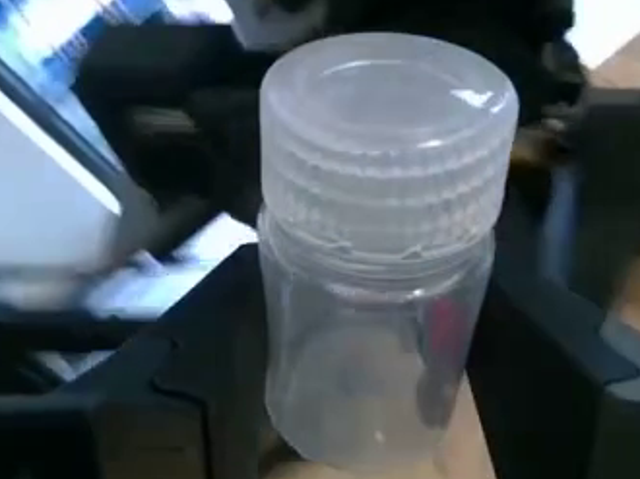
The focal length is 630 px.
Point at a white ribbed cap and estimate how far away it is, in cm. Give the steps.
Location: (384, 107)
Endpoints: (262, 146), (511, 146)
Apparent size = 511 - 262 = 249 px
Actual size ~ 3.1 cm
Distance = focal length * actual size / apparent size = 630 * 3.1 / 249 = 7.8 cm
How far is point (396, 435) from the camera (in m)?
0.091
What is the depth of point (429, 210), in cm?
7.3
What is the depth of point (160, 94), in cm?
16.1
